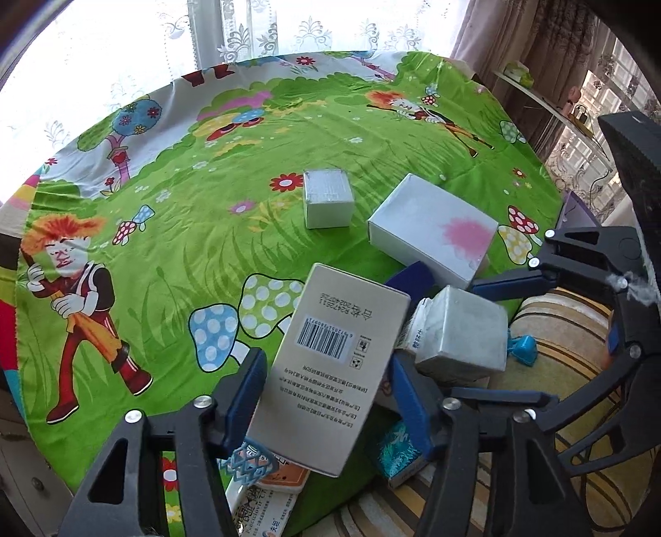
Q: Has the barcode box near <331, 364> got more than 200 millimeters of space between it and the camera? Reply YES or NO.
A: NO.
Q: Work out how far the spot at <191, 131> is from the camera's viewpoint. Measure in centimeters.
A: About 31.6 centimeters.
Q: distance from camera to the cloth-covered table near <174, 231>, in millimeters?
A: About 219 millimeters.
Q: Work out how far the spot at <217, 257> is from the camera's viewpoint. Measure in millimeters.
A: About 208 millimeters.
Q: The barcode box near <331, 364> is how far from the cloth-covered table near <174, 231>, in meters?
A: About 0.209 meters.
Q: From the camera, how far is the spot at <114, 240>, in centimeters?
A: About 21.2 centimeters.
